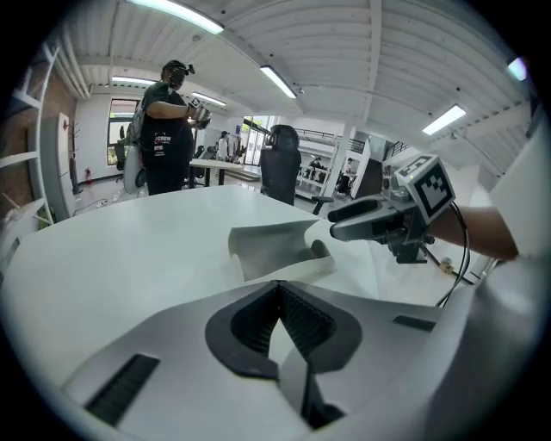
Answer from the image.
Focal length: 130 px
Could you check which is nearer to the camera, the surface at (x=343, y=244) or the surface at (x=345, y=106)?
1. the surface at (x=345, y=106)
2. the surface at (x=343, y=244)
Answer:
2
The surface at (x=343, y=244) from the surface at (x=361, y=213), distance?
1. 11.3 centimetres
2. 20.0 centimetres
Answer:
1
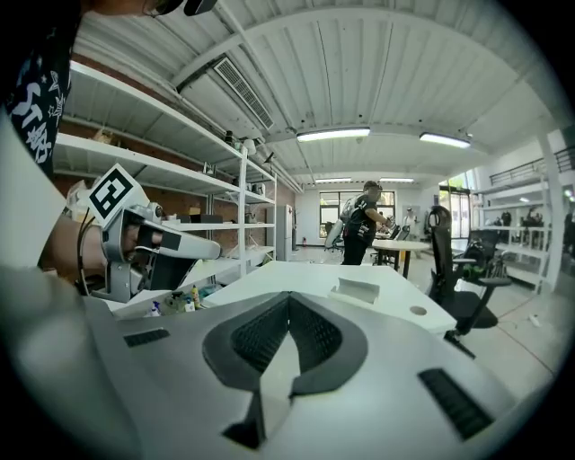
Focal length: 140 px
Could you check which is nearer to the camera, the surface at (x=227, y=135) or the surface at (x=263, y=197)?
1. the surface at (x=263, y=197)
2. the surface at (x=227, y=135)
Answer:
2
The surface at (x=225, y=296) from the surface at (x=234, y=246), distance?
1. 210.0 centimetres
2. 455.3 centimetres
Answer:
1
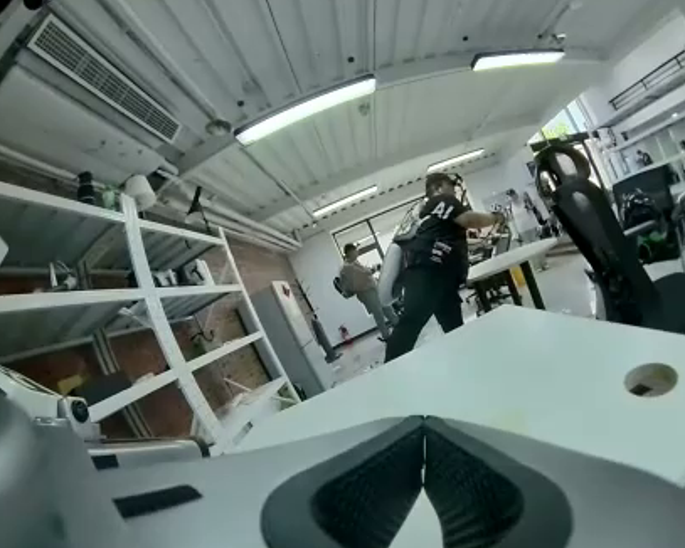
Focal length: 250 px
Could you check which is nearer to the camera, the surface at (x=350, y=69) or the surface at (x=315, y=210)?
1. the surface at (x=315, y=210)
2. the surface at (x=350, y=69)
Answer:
2
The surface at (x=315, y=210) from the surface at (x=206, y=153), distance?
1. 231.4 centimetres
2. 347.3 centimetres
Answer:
1
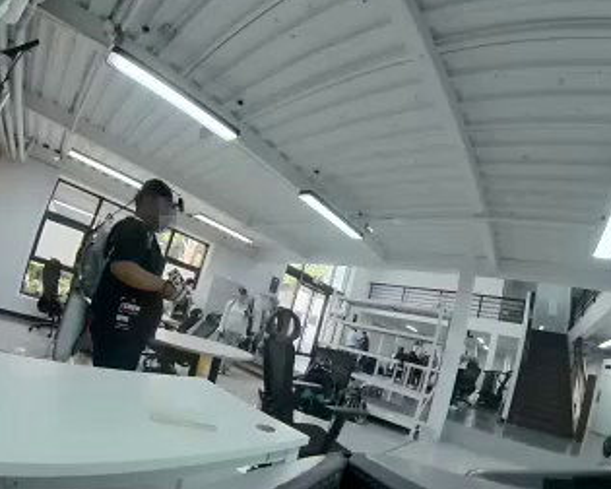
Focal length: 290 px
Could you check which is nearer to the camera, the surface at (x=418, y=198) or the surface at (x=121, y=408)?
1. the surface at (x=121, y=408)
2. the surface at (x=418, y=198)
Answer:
1
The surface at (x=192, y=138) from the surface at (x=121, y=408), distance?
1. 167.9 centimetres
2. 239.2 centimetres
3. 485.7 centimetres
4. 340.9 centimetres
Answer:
4
